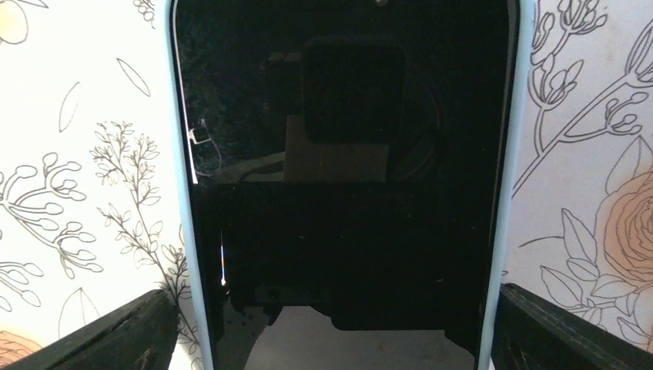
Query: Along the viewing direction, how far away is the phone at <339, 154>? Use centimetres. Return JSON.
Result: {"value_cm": 7.7}
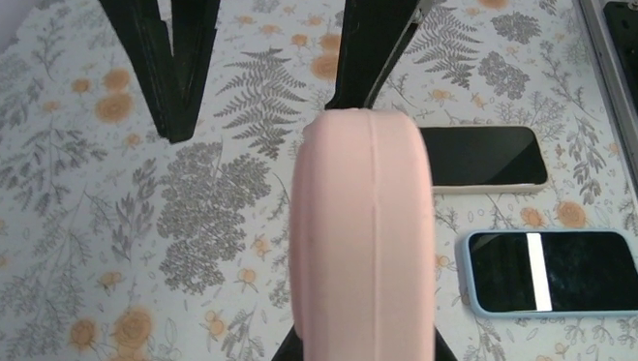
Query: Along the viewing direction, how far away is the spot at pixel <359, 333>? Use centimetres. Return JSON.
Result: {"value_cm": 6.1}
